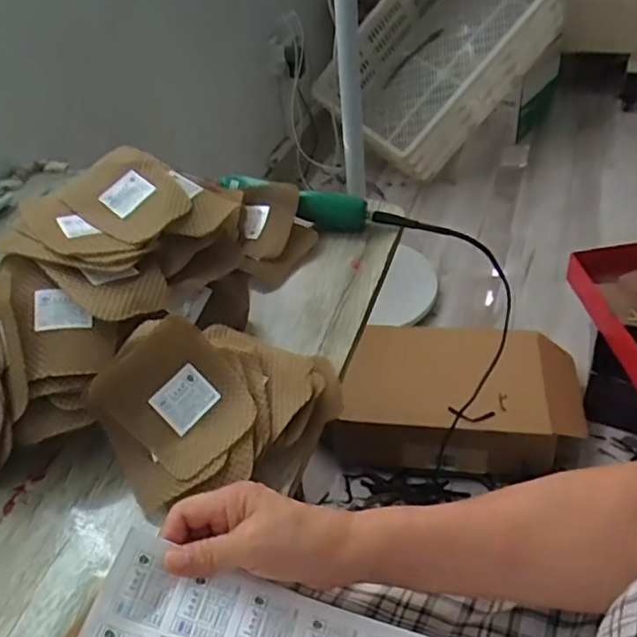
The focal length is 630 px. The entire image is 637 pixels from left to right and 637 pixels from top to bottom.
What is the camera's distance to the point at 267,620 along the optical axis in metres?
0.395

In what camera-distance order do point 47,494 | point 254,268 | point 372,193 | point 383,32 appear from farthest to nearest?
point 383,32, point 372,193, point 254,268, point 47,494

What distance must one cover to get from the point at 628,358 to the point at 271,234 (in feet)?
2.288

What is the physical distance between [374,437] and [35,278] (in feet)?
2.291

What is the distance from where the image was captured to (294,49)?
1741mm

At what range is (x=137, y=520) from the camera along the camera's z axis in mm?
482

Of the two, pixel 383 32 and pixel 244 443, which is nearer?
pixel 244 443

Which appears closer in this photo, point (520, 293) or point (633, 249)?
point (633, 249)

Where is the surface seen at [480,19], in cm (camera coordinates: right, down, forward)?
(47.5, -87.7, 182.9)

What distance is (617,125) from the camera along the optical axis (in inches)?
80.31

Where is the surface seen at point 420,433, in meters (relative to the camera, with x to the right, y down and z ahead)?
(0.175, 0.198, 1.076)

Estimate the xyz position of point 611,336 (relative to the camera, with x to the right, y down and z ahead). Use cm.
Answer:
(52.7, 3.2, 112.0)

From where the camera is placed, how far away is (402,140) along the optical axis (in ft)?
6.537

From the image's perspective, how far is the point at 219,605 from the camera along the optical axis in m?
0.397

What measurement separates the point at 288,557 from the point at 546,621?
0.604 feet

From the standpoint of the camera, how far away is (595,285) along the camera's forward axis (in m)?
1.202

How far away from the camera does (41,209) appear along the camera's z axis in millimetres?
622

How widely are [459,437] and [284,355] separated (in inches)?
23.27

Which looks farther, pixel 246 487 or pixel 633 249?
pixel 633 249

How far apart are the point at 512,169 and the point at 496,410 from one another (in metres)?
1.101

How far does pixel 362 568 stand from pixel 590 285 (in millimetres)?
974

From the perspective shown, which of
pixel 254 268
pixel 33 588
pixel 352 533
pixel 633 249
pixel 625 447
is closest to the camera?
pixel 352 533

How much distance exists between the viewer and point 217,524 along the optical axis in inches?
16.44
